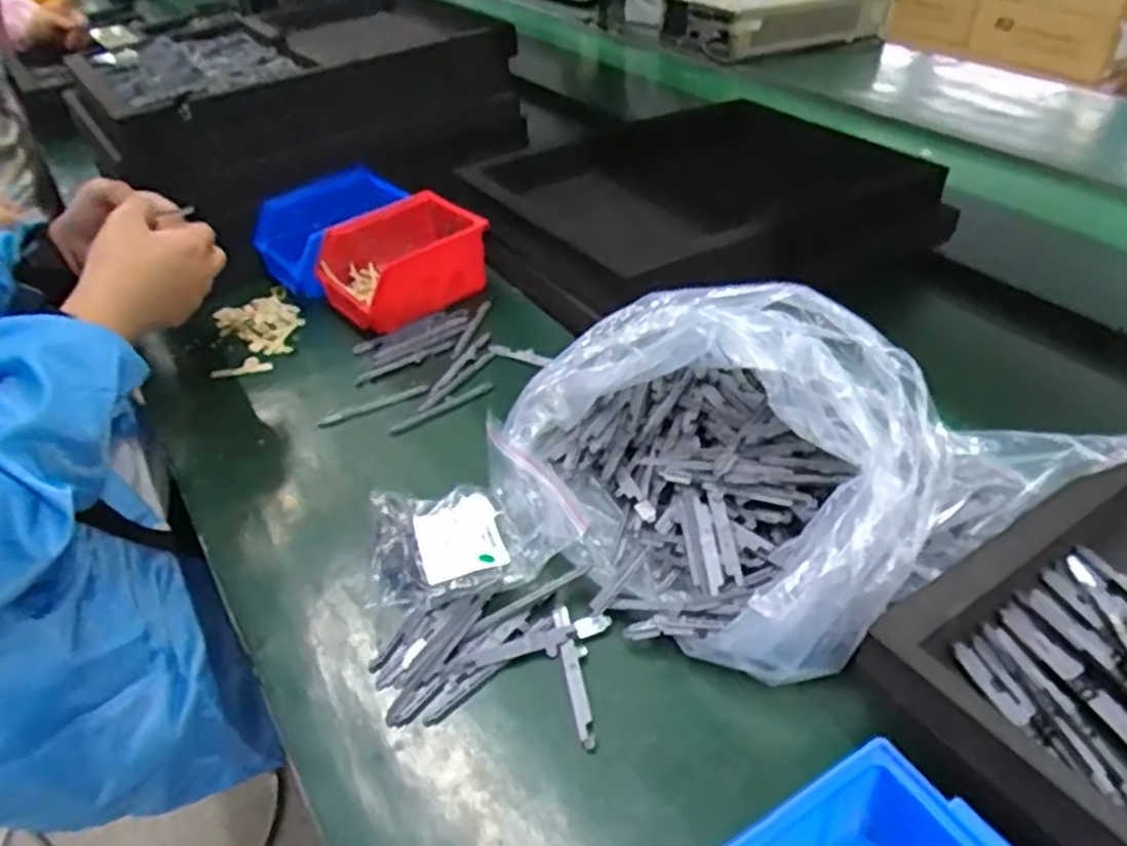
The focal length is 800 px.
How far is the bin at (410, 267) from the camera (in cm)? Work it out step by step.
Edge pixels: (324, 292), (489, 226)
Physical size ≈ 17.1 cm
Size in the image = √((489 − 324)² + (292 − 226)²) = 178 px
Depth = focal length × physical size ÷ size in the image = 800 × 17.1 ÷ 178 = 76.9 cm
